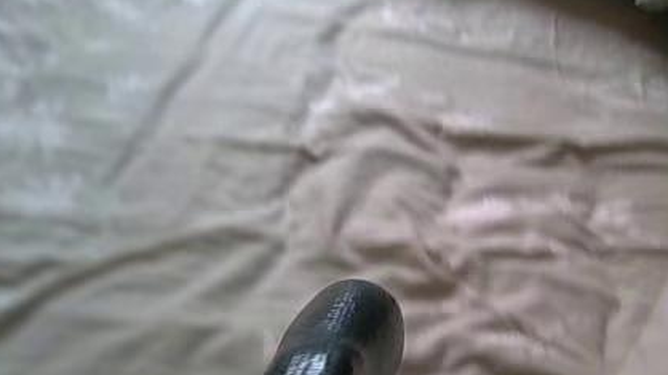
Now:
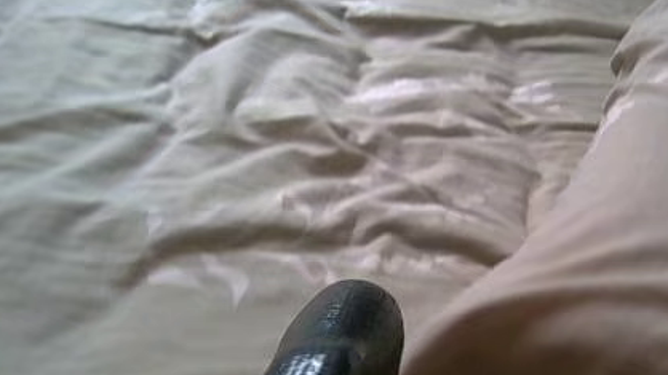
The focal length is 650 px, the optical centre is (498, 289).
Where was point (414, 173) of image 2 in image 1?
[500, 300]
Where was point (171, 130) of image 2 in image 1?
[284, 248]
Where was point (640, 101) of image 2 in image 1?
out of view
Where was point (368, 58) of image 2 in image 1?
[460, 174]
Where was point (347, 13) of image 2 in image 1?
[443, 130]
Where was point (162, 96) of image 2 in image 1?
[277, 215]
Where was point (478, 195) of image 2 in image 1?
[559, 324]
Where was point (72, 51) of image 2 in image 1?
[204, 170]
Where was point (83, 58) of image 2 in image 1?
[213, 177]
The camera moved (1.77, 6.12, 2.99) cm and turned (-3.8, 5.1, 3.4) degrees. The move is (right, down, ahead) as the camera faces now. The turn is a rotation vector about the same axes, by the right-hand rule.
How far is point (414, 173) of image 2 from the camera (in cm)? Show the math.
In image 1: (500, 300)
Lens distortion: small
With the camera's turn undone = (500, 300) rotated by (3.8, -5.1, -3.4) degrees = (441, 258)
Disparity in y = 258 - 173 = 85 px
Pixels from centre = 258 - 289 = -31 px
Depth = (focal length * move down - pixels from centre * move ahead) / disparity = (650 * 6.12 - (-31) * 2.99) / 85 = (3978 - (-92.69)) / 85 = 4070.69 / 85 = 47.9 cm
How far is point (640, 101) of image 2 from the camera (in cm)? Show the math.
In image 1: out of view, so can't triangulate
Depth by eye ≈ 43.3 cm
